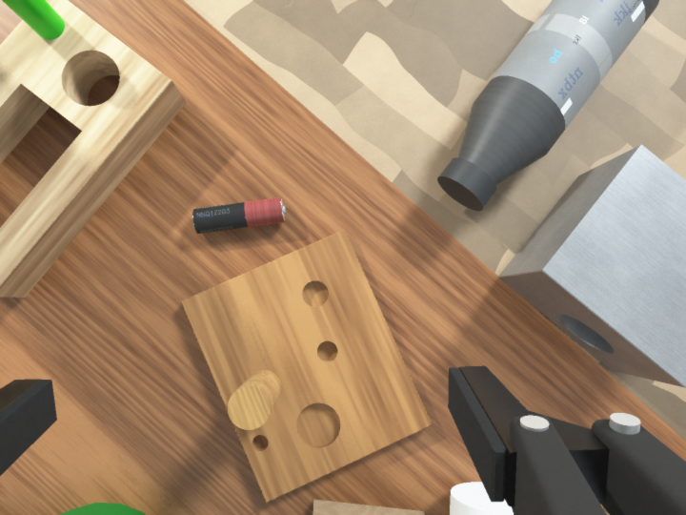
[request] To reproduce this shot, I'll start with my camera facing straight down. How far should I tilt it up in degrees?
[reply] 5°.
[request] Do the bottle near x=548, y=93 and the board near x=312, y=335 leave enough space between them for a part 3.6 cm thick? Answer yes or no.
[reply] Yes.
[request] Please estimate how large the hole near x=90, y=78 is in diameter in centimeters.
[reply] 3.1 cm.
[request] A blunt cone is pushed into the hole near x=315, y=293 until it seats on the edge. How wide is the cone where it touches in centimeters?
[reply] 1.5 cm.
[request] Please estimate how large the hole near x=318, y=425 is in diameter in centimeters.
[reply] 2.4 cm.
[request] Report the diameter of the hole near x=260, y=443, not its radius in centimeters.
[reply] 0.9 cm.
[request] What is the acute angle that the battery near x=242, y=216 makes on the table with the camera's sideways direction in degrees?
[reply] 8°.
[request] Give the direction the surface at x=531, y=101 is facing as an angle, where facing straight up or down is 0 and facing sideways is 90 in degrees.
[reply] 3°.
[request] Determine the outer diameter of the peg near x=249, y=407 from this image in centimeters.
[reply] 1.9 cm.
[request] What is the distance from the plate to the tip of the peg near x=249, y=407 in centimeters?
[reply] 5.9 cm.
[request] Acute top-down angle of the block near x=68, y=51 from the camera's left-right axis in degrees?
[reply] 52°.
